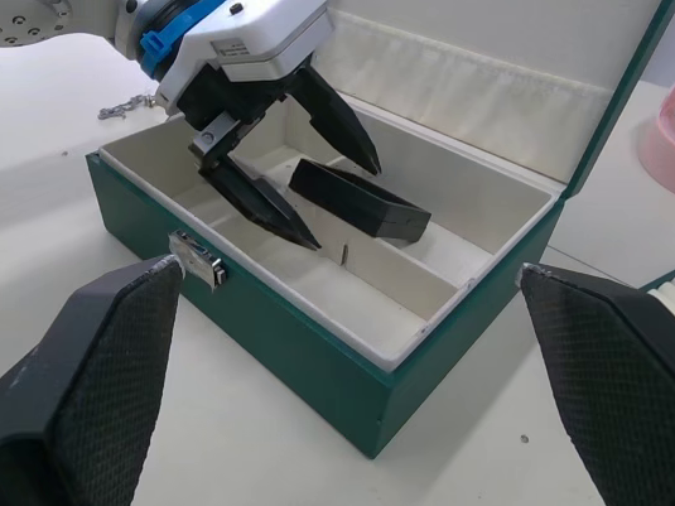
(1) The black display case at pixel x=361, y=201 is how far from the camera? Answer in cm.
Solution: 28.1 cm
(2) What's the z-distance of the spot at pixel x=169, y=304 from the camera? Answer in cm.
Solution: 9.5 cm
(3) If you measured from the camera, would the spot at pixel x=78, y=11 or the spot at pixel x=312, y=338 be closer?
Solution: the spot at pixel x=312, y=338
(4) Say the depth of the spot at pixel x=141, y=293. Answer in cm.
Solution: 8.0 cm
